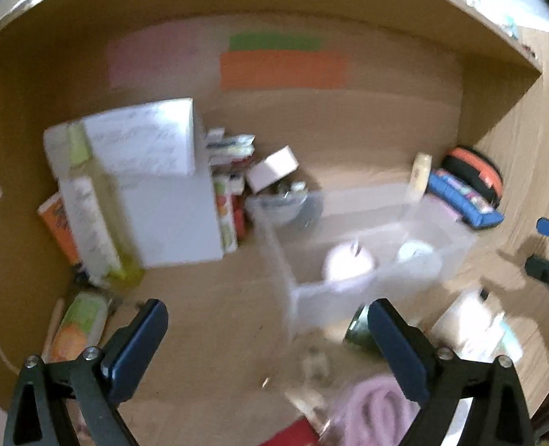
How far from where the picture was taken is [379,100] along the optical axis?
387mm

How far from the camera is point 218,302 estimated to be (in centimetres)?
26.8

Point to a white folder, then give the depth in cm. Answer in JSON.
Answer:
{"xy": [172, 213], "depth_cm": 28.6}

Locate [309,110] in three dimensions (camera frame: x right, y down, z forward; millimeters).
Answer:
(59, -186, 378)

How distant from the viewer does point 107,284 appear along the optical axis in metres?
0.271

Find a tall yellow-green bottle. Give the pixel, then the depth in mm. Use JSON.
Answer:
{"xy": [99, 229], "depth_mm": 228}

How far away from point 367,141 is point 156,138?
1.208 feet

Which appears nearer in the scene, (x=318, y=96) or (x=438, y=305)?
(x=438, y=305)

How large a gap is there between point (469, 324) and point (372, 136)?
1.202 feet

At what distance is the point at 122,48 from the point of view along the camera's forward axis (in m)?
0.252

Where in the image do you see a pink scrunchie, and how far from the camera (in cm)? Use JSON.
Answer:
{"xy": [373, 414], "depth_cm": 13.0}

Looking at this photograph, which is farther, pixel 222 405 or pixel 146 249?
pixel 146 249

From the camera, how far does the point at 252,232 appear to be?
0.387 metres

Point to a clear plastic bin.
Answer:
[458, 249]

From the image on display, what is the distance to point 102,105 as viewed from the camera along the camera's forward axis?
0.288 metres

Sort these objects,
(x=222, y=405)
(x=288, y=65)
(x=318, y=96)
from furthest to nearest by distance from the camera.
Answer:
1. (x=318, y=96)
2. (x=288, y=65)
3. (x=222, y=405)

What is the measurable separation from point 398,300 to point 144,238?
32.9 cm

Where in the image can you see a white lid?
(415, 253)

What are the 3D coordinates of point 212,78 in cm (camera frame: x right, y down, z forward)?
(-9.1, -21.8, 32.0)

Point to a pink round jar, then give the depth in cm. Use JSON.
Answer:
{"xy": [347, 263], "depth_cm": 25.7}

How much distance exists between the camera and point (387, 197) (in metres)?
0.364

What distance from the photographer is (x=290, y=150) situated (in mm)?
409

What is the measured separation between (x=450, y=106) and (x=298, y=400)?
1.987 ft
